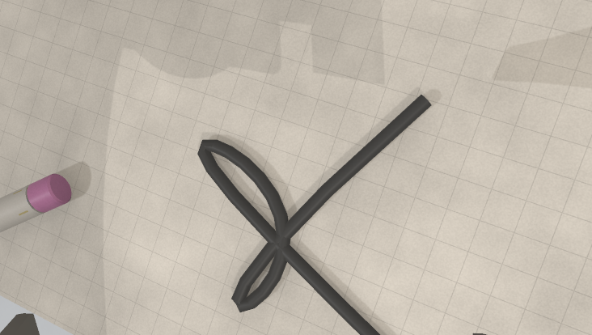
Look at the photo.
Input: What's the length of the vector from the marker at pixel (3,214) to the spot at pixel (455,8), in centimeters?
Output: I'd say 23.6 centimeters.
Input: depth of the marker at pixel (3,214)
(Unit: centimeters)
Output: Estimated at 25.7 centimeters.
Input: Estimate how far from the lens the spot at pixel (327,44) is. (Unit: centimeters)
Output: I'd say 23.3 centimeters.
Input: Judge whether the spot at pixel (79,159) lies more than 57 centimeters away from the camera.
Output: No
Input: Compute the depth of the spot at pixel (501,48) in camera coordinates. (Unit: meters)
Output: Maybe 0.214 meters.
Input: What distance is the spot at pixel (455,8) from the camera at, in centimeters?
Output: Maybe 21.9 centimeters.
